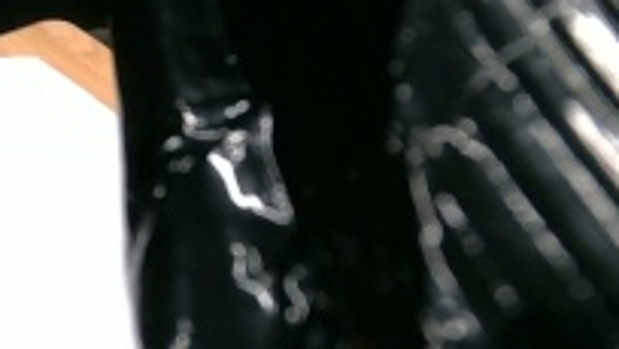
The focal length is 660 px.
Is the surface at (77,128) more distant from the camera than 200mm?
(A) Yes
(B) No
A
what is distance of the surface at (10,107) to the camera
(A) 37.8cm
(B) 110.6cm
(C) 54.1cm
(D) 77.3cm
C
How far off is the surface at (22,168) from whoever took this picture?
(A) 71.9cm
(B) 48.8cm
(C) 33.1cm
B
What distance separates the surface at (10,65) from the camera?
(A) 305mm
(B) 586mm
B
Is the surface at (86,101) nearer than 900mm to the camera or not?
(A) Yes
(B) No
A
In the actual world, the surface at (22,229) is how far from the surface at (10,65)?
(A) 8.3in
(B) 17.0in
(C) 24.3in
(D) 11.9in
A
